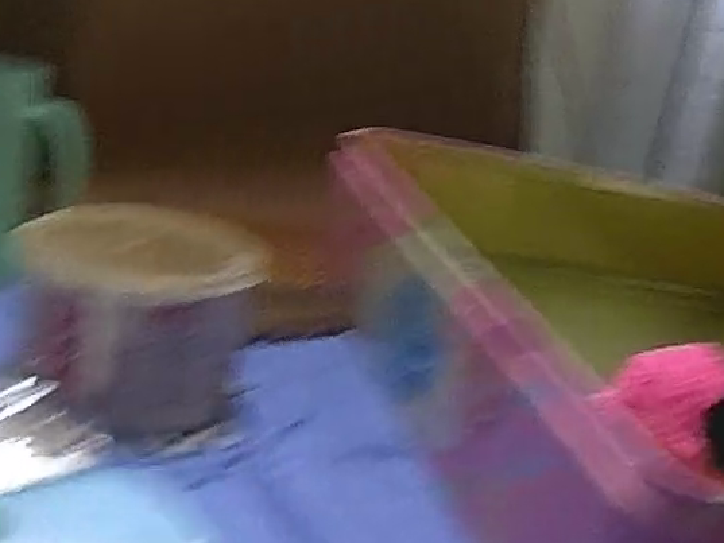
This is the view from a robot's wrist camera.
Which side of the frame, right or left, holds the lidded cup?
A: right B: left

B

To spot the lidded cup near the beginning of an edge-to-edge sweep of the photo, should the sweep begin at the right or left edge?
A: right B: left

B

